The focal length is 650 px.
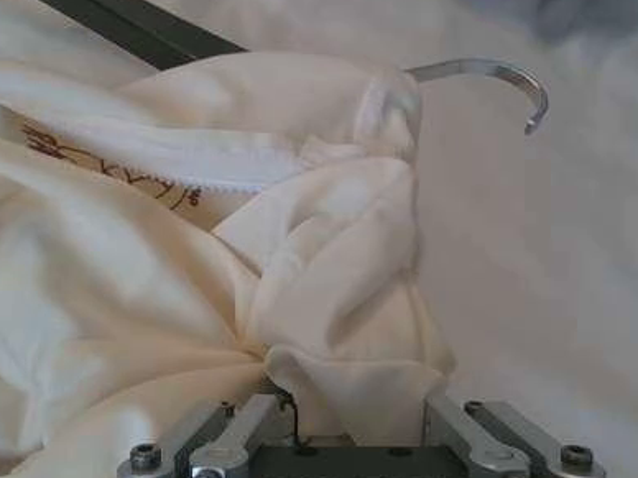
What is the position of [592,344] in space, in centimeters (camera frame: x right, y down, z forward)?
(17.7, 6.8, 42.0)

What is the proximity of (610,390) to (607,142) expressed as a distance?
35.1cm

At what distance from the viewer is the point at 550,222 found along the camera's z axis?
19.76 inches

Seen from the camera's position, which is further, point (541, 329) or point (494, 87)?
point (494, 87)

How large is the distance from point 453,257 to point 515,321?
58 mm

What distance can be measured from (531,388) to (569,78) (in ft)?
1.791

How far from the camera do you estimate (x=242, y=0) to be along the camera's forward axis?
0.587 meters

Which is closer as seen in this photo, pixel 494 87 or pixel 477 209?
pixel 477 209

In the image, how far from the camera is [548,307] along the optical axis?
43.0 centimetres

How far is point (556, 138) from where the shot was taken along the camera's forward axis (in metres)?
0.622

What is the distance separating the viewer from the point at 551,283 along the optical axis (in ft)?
1.480

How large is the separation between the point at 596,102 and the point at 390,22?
0.273 m

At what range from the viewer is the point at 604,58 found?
0.924 m

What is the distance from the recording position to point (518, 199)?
0.509 m

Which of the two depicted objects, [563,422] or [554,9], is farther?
[554,9]

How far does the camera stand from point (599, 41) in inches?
37.93

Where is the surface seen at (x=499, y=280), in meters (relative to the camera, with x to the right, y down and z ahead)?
(0.120, 0.028, 0.433)
